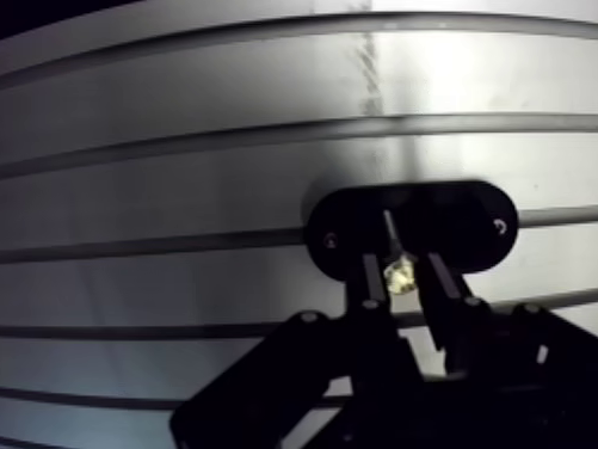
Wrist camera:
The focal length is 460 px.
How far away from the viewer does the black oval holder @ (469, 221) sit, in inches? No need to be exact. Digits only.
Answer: 8
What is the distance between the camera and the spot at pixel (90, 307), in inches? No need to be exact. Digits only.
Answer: 9
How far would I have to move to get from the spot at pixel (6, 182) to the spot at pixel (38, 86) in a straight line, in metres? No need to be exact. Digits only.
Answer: 0.06
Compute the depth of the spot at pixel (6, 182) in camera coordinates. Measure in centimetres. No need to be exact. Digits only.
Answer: 22
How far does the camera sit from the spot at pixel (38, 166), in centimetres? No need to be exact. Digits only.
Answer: 22
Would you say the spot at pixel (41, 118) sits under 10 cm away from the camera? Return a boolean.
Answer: False
